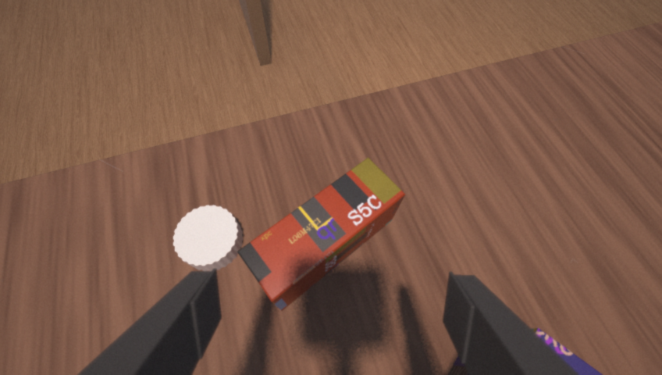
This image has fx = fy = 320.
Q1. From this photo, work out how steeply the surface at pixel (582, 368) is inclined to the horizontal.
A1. approx. 0°

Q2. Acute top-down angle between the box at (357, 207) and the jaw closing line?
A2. approx. 40°

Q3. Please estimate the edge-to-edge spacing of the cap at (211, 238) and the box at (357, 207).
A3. approx. 13 millimeters

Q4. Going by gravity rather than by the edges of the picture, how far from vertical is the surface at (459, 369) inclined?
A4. approx. 0°

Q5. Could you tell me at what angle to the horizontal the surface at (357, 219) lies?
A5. approx. 0°

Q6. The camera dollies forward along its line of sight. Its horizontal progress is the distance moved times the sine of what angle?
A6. approx. 27°

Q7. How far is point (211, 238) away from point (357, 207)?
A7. approx. 87 millimeters

